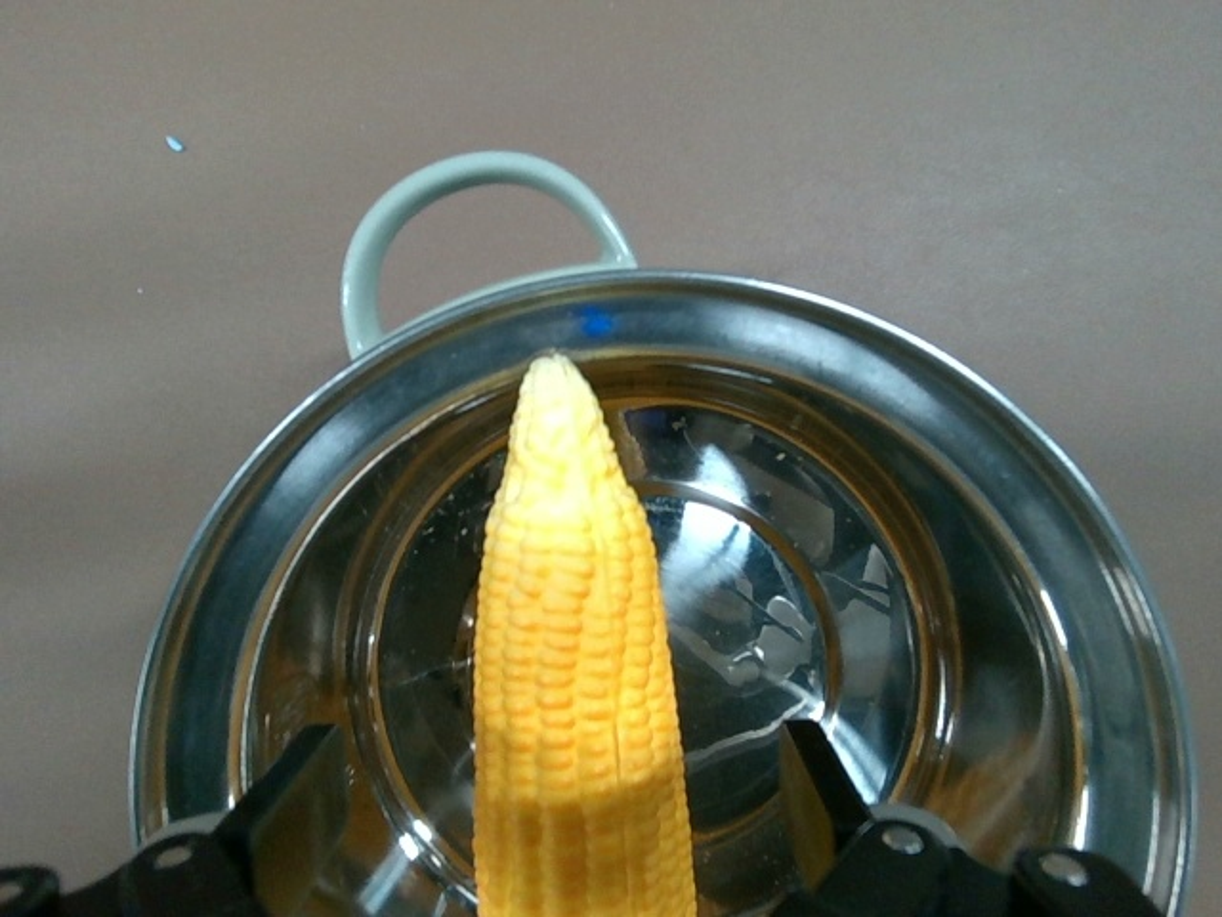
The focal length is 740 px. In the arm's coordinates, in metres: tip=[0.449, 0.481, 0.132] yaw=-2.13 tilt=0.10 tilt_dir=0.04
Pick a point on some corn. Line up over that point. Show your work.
Corn: pixel (583, 831)
Going straight down, the gripper lands at: (567, 730)
Gap right in the picture ≈ 0.004 m
Gap up in the picture ≈ -0.015 m
Picture right, in the arm's axes = (cos(yaw), sin(yaw)) = (cos(-2.13), sin(-2.13)) = (-0.531, -0.848)
Picture up, in the arm's axes = (-sin(yaw), cos(yaw)) = (0.848, -0.531)
Move = gap right × picture right + gap up × picture up = 0.004 × (-0.531, -0.848) + (-0.015) × (0.848, -0.531) = (-0.015, 0.005) m
Target = tip + move = (0.449, 0.481) + (-0.015, 0.005) = (0.434, 0.486) m
Length of the move = √((-0.015)² + 0.005²) = 0.016 m
Lined up already (within 0.02 m)? 0.016 < 0.02, so yes
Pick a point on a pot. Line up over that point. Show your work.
Pot: pixel (898, 572)
Going straight down, the gripper lands at: (567, 730)
Gap right in the picture ≈ 0.107 m
Gap up in the picture ≈ 0.015 m
Picture right, in the arm's axes = (cos(yaw), sin(yaw)) = (cos(-2.13), sin(-2.13)) = (-0.531, -0.848)
Picture up, in the arm's axes = (-sin(yaw), cos(yaw)) = (0.848, -0.531)
Move = gap right × picture right + gap up × picture up = 0.107 × (-0.531, -0.848) + 0.015 × (0.848, -0.531) = (-0.044, -0.099) m
Target = tip + move = (0.449, 0.481) + (-0.044, -0.099) = (0.405, 0.382) m
Length of the move = √((-0.044)² + (-0.099)²) = 0.108 m
Lined up already (within 0.02 m)? 0.108 ≥ 0.02, so no
